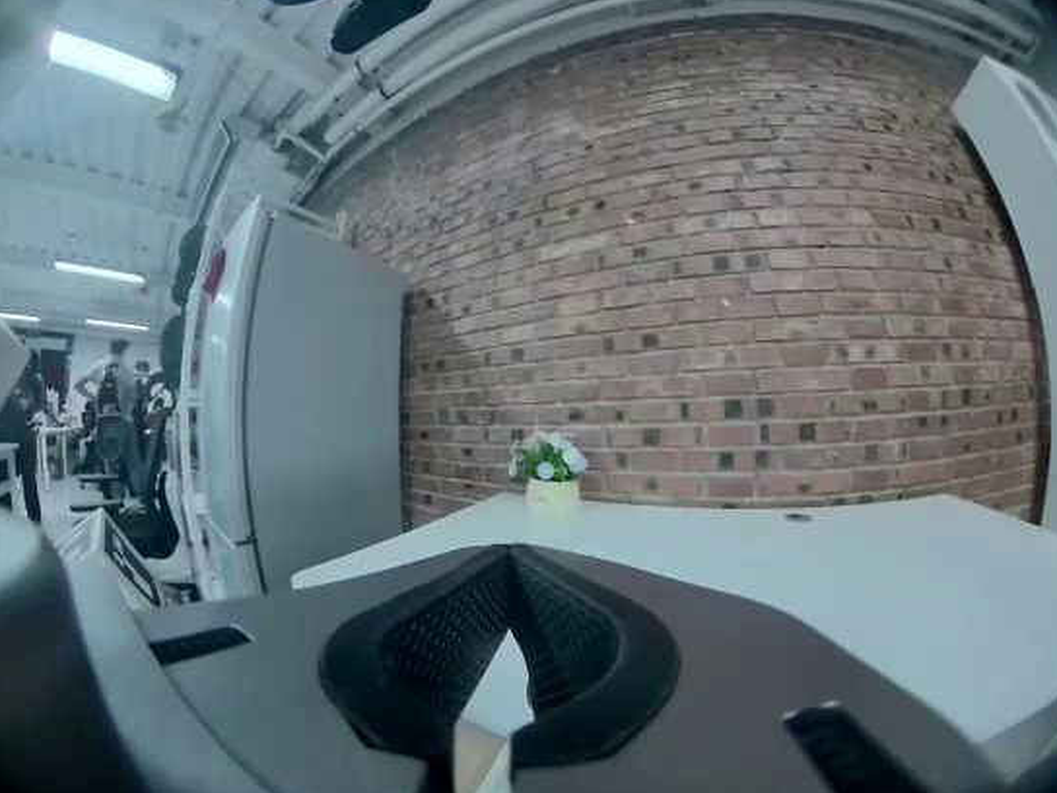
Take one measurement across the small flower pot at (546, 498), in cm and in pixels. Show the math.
Physical span: about 11.2 cm
Edge pixels: (526, 496), (577, 499)
Apparent span = sqrt((577 - 526)^2 + (499 - 496)^2) = 51 px
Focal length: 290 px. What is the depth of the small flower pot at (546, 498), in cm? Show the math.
Distance from the camera = focal length * physical span / apparent span = 290 * 11.2 / 51 = 63.7 cm
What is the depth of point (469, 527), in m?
0.557
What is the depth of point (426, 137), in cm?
104.6
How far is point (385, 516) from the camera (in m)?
0.861
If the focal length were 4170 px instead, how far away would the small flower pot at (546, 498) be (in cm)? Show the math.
Distance from the camera = focal length * physical span / apparent span = 4170 * 11.2 / 51 = 915.8 cm
